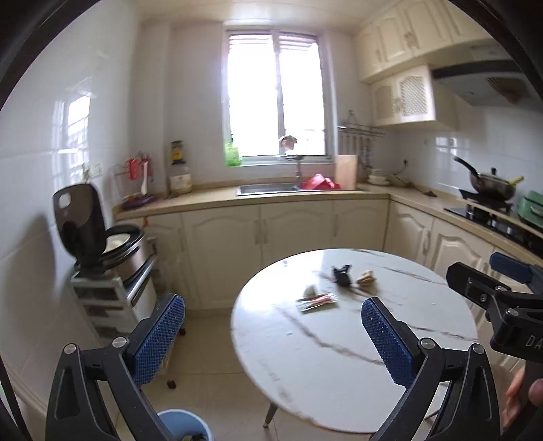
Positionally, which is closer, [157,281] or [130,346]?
[130,346]

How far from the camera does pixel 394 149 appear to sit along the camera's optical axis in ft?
5.622

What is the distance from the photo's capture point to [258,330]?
422mm

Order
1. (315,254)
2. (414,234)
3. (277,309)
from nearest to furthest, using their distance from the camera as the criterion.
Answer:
(277,309) < (315,254) < (414,234)

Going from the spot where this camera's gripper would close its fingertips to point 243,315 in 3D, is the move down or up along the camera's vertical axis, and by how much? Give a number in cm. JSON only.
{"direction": "down", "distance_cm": 15.1}

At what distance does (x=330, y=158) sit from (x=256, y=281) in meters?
1.616

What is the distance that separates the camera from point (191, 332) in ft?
4.201

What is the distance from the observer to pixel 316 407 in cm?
24.8

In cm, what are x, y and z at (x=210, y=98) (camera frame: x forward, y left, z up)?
(148.2, 52.6, 118.0)

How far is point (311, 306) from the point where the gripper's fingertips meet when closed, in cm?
40.0

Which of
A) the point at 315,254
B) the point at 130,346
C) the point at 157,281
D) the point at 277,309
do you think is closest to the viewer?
the point at 130,346

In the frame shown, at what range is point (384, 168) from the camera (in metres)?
1.925

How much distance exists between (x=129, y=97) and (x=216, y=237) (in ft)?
4.147

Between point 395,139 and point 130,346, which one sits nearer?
point 130,346

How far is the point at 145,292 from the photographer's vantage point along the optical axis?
937mm

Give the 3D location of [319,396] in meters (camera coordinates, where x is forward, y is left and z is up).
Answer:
(0.267, -0.077, -0.261)

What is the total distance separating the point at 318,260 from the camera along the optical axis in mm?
723

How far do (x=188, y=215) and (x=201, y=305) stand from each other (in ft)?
2.321

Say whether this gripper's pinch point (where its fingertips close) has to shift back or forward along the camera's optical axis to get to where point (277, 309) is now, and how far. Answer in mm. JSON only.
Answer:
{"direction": "forward", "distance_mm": 358}

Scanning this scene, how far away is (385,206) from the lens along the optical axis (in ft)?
4.767

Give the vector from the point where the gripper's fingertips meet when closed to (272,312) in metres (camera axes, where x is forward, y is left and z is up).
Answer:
(0.348, -0.002, -0.146)

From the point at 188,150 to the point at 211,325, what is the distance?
1405 mm

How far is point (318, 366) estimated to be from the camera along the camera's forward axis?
0.328m

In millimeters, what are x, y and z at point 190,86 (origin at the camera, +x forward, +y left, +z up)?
(1399, 706, 1297)

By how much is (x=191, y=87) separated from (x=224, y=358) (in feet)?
6.848

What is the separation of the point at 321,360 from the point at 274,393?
110mm

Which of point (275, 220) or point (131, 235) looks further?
point (275, 220)
